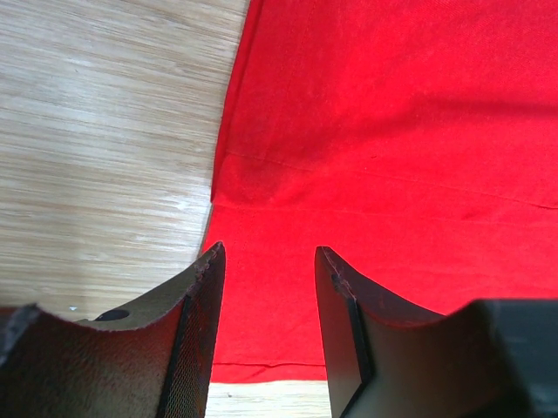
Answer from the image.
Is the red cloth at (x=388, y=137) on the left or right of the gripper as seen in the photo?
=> To center on the red cloth, the arm must translate right.
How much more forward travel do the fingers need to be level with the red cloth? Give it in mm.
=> The forward distance from the fingertips along the gripper's axis to the red cloth is 65 mm.
